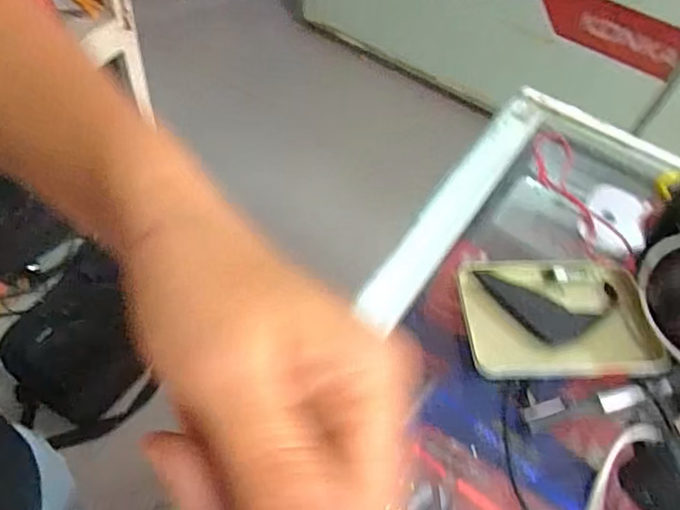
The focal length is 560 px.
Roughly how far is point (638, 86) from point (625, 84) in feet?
0.10

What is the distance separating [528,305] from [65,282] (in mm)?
1153

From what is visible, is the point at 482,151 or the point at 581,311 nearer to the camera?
the point at 581,311

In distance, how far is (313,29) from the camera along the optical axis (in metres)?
1.94

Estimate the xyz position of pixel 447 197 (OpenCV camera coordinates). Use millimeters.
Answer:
(92, -50, 485)

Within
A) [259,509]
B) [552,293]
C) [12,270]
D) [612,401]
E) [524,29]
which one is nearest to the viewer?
[259,509]

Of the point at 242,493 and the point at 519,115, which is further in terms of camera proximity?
the point at 519,115

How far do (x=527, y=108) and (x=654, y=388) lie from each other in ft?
0.97

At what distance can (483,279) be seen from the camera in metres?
0.43

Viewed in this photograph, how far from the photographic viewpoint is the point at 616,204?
506 mm

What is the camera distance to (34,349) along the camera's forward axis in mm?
1241

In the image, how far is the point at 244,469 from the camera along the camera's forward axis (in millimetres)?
117

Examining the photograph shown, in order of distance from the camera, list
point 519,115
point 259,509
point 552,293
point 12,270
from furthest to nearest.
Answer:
point 12,270
point 519,115
point 552,293
point 259,509

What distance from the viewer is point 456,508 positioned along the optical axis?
1.361ft

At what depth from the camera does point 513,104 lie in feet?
1.87

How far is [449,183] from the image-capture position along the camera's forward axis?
49.1 centimetres

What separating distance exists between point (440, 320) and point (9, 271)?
3.569 ft

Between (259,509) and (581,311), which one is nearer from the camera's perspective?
(259,509)

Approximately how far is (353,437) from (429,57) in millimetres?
1878

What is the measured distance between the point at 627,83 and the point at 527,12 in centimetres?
32.2

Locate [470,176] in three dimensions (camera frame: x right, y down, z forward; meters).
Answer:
(0.115, -0.070, 0.499)

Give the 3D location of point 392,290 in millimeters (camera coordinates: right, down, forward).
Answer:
(43, 29, 460)

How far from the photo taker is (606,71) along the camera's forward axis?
4.876 ft
